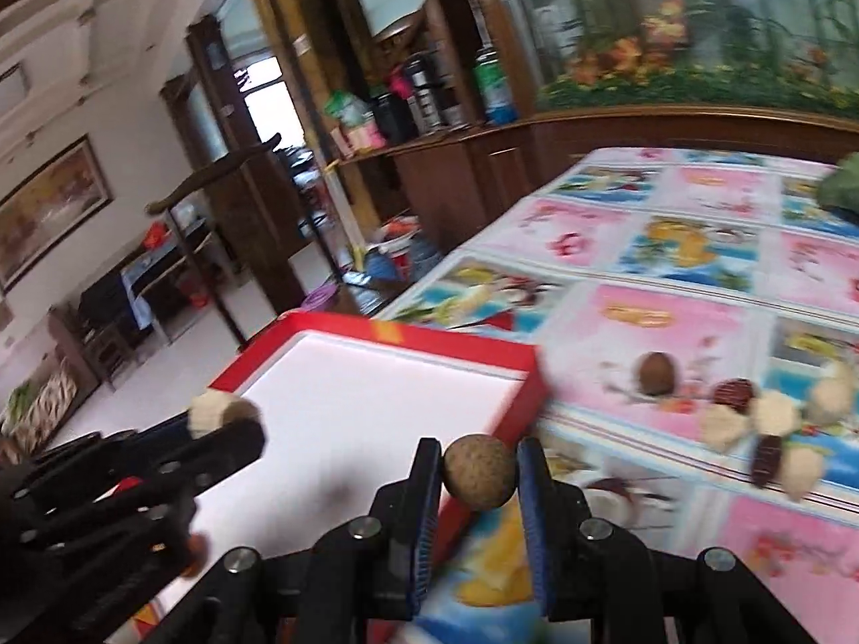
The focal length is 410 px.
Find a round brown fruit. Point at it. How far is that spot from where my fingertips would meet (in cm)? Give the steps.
Where the fingertips would meet: at (479, 462), depth ≈ 12.9 cm
Round brown fruit: at (479, 464), depth ≈ 10.7 cm
Ahead = object depth - fingertip depth = 10.7 - 12.9 = -2.2 cm
Right of the fingertips ≈ 0.0 cm
Down from the fingertips ≈ -0.6 cm
Straight-line distance = sqrt(ahead^2 + right^2 + down^2) = sqrt((-2.2)^2 + 0.0^2 + (-0.6)^2) = 2.3 cm
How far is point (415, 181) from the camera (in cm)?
162.9
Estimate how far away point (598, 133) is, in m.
1.18
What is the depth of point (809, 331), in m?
0.21
